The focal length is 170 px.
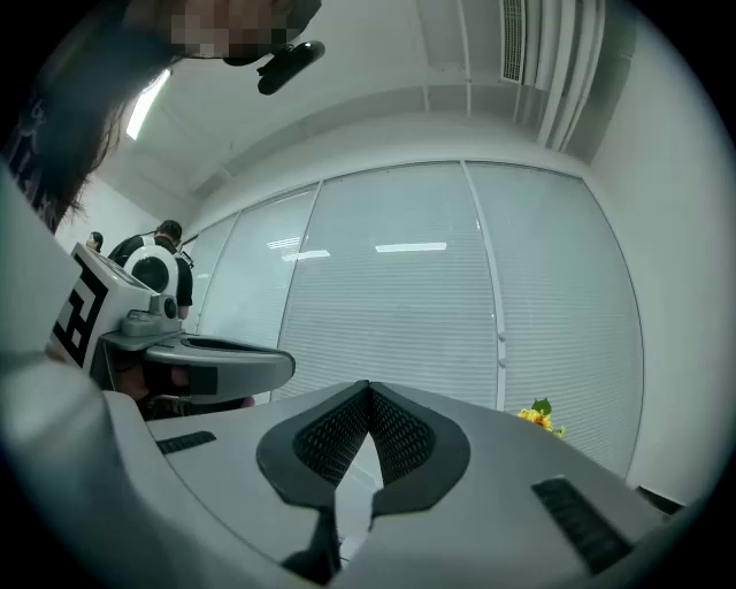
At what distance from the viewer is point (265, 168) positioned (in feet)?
5.42

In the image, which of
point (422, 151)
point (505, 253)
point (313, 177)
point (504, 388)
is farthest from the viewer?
point (313, 177)

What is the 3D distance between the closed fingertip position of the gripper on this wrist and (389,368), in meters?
0.62

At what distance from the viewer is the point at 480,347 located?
0.60 metres

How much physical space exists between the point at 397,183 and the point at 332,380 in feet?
3.85

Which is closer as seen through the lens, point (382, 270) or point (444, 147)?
point (382, 270)

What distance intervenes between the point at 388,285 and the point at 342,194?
75.6cm

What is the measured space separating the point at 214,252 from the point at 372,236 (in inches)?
63.23

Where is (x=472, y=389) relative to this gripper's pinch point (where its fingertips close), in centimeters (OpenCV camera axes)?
(39.9, 31.2, 45.6)

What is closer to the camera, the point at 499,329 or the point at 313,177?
the point at 499,329

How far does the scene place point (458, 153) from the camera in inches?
37.37

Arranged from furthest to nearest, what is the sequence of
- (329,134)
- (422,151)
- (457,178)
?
(329,134) > (422,151) > (457,178)

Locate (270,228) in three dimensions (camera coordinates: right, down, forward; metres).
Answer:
(-0.758, -0.505, 1.181)

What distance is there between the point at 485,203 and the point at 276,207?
1.51 meters

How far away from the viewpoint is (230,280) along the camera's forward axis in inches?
44.54

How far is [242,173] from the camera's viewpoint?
1.90 metres

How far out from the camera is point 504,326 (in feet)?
1.95

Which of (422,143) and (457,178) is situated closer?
(457,178)

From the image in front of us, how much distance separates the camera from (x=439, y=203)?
2.846 ft

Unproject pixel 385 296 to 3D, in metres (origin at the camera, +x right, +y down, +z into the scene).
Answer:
(0.072, 0.009, 0.778)

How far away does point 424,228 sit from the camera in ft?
2.75

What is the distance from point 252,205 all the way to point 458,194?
5.722 ft

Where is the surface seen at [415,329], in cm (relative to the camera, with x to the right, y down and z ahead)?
(18.9, 14.6, 69.8)

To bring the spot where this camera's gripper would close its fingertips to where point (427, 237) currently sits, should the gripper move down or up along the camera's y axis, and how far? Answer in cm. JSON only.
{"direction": "up", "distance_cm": 33.6}

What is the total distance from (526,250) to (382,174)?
993 mm

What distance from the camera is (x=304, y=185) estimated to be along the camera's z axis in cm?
121.4

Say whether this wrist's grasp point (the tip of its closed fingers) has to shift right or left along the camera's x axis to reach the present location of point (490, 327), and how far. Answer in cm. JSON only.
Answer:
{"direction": "right", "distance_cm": 49.5}
